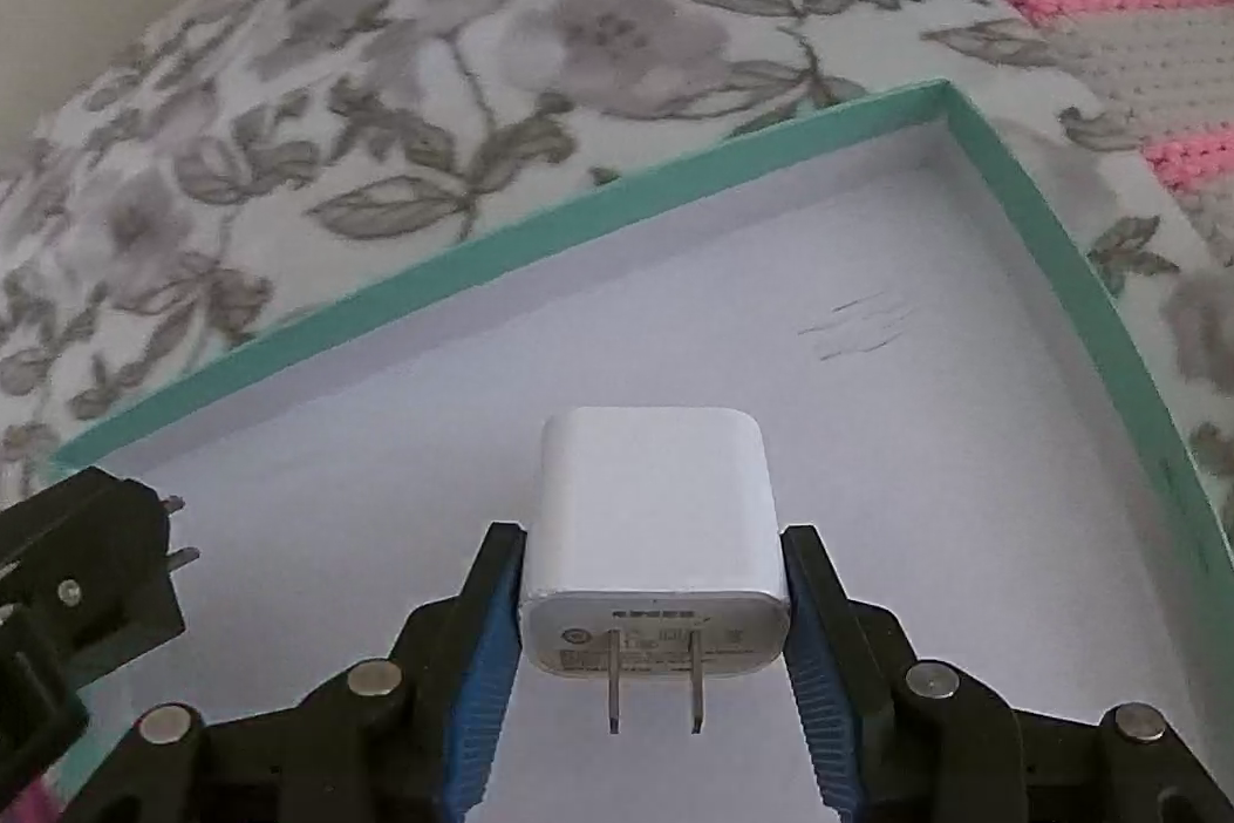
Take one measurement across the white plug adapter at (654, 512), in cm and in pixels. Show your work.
True size ≈ 4.5 cm
Edge pixels: (654, 408), (654, 674)
Size in the image = 674 - 408 = 266 px
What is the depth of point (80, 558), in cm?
10.9
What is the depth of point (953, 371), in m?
0.157
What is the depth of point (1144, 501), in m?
0.125
